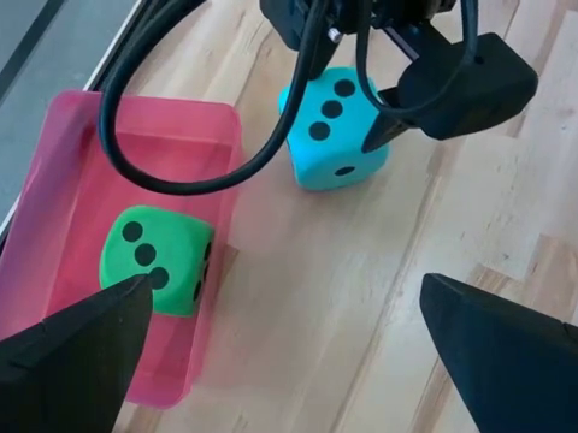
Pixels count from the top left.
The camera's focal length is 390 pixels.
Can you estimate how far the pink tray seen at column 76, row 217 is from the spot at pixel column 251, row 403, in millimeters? 255 mm
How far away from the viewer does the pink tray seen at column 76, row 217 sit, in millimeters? 389 mm
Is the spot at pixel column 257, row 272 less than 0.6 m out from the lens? yes
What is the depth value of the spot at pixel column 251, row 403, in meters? 0.341 m
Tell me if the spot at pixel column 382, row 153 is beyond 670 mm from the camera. no
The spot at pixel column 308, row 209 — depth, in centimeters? 38.2 cm
